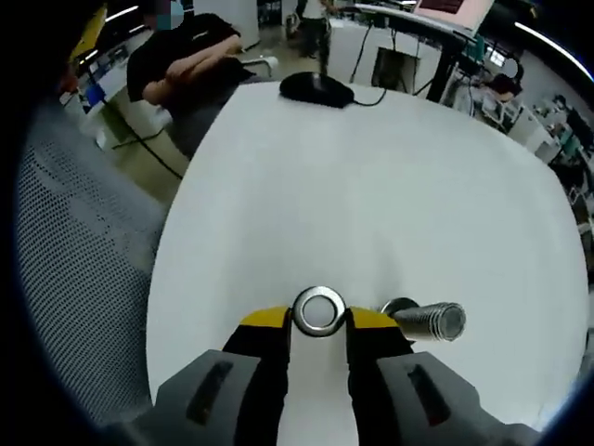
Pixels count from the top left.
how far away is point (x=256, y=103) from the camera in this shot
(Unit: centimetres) I'd estimate 25 centimetres.
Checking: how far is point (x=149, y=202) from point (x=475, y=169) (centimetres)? approx 41 centimetres
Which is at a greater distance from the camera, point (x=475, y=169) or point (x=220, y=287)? Point (x=475, y=169), by depth.
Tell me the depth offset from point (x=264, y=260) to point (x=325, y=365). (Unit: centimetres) Looks like -3 centimetres.
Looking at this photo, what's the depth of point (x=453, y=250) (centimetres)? I'd estimate 15 centimetres.
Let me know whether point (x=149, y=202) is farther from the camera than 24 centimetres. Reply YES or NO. NO
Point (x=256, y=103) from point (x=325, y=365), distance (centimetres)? Around 32 centimetres.
